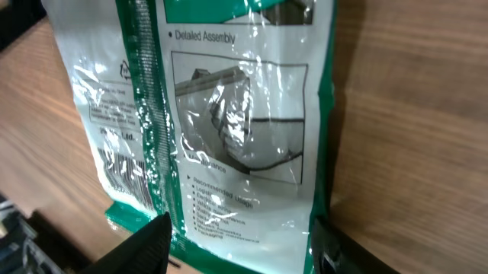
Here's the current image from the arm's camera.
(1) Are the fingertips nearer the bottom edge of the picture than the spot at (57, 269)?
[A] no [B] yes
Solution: A
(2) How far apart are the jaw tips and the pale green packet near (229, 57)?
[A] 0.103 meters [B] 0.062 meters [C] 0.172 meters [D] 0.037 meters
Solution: B
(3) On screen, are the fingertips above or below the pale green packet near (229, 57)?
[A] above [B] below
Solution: B
